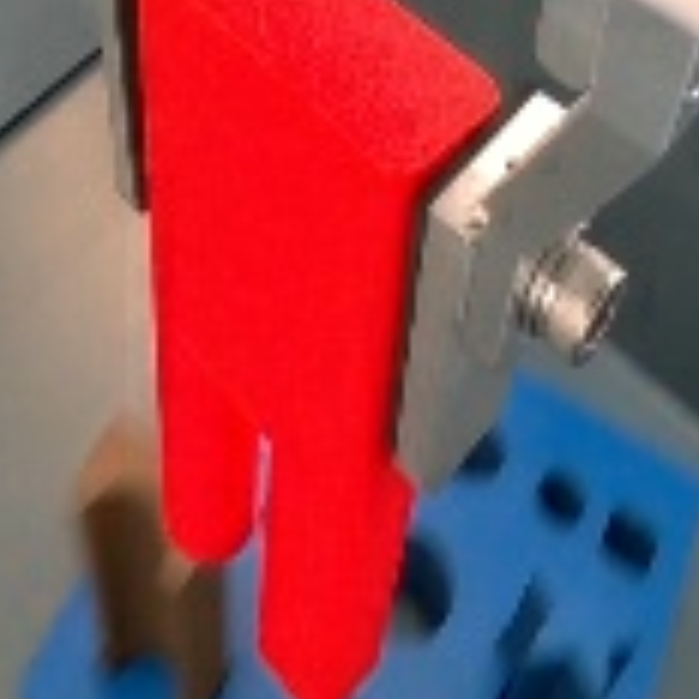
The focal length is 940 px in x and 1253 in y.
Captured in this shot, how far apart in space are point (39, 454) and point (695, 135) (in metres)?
0.35

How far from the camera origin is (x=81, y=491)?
0.30m

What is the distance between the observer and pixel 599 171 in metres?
0.11

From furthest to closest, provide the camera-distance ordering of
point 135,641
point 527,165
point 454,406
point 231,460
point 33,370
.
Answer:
point 33,370, point 135,641, point 231,460, point 454,406, point 527,165

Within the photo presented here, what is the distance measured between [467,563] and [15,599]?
215 mm

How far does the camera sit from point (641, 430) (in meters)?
0.53

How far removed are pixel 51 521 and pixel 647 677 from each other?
0.933 feet

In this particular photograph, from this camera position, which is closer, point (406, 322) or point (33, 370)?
point (406, 322)

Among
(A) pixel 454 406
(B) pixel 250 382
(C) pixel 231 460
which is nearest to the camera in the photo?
(A) pixel 454 406

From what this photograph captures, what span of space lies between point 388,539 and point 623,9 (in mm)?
81

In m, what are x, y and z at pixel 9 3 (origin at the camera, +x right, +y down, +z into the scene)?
(-0.212, -0.162, 0.582)

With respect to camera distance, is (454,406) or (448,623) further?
(448,623)

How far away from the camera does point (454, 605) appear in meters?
0.41

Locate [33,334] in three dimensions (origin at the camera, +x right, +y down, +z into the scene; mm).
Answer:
(-176, -6, 512)

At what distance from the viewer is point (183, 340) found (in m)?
0.16

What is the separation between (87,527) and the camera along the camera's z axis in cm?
30.5

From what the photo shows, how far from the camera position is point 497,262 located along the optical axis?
10.8 cm

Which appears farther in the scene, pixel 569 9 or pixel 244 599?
pixel 244 599

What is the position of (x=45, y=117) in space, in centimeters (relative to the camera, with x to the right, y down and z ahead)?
(-19.3, -11.0, 59.0)

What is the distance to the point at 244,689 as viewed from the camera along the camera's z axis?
0.38m

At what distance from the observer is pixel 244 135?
0.12m

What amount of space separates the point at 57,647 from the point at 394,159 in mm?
317

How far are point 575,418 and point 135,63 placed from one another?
1.164ft
